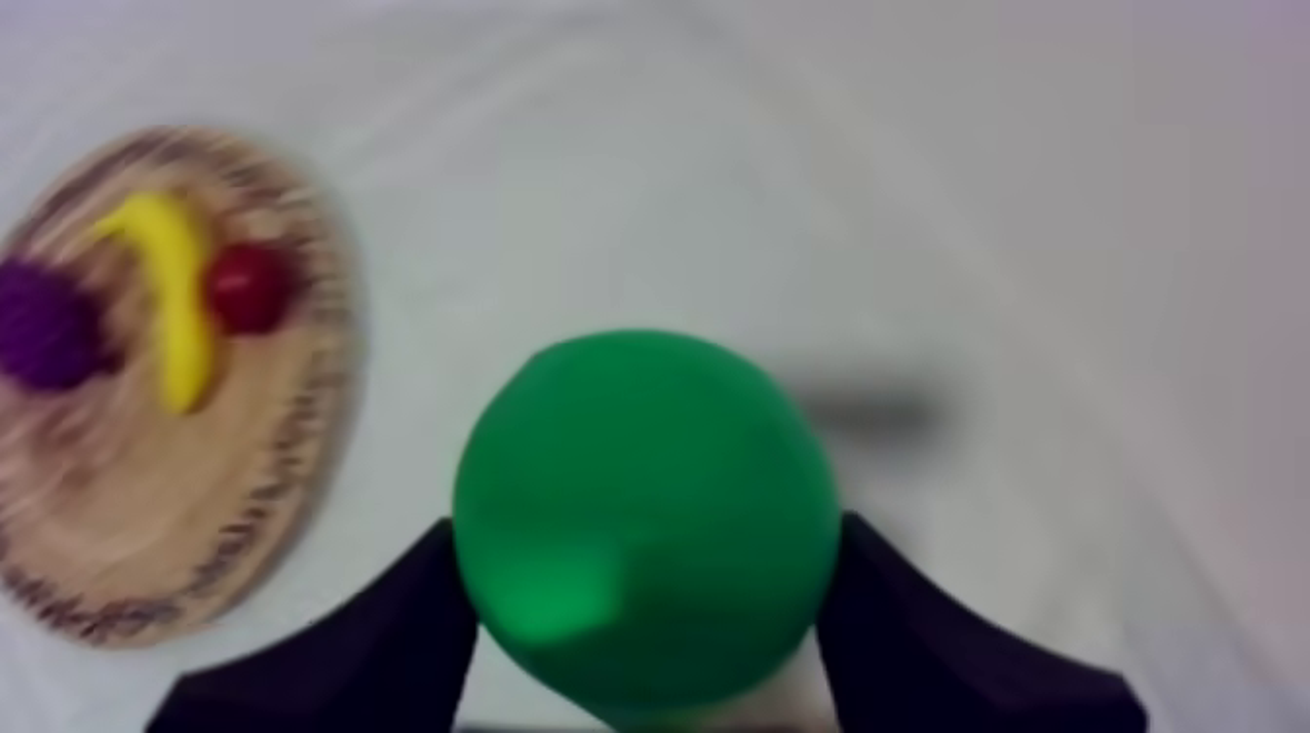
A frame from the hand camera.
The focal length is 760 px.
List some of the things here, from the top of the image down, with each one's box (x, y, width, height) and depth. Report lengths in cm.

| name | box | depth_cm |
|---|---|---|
| round wooden board | [0, 127, 351, 520] | 32.3 |
| yellow toy banana | [94, 191, 122, 222] | 32.8 |
| red toy apple | [205, 242, 91, 91] | 31.3 |
| purple toy grapes | [0, 259, 105, 133] | 30.2 |

